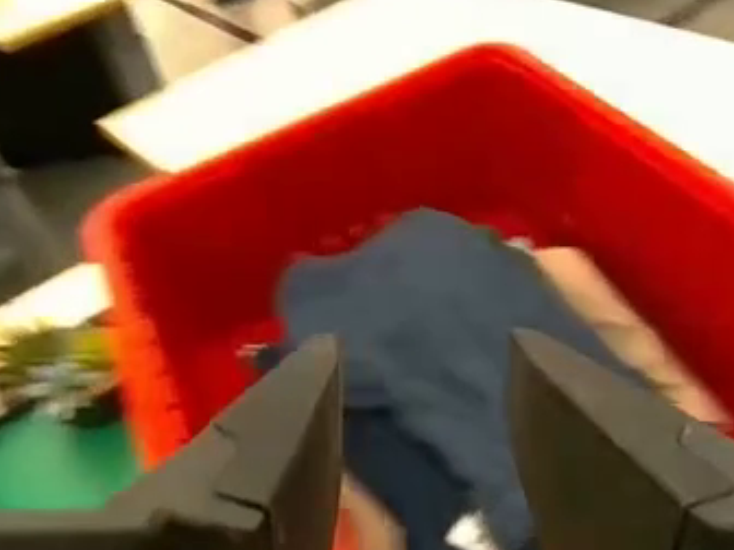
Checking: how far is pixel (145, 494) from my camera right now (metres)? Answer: about 0.059 metres
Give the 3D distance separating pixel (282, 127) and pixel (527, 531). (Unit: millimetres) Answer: about 410 millimetres
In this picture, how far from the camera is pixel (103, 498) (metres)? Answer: about 0.671 metres
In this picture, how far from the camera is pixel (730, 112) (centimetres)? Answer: about 93.0 centimetres
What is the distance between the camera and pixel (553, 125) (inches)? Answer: about 25.4 inches
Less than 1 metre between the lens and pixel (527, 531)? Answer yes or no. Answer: yes
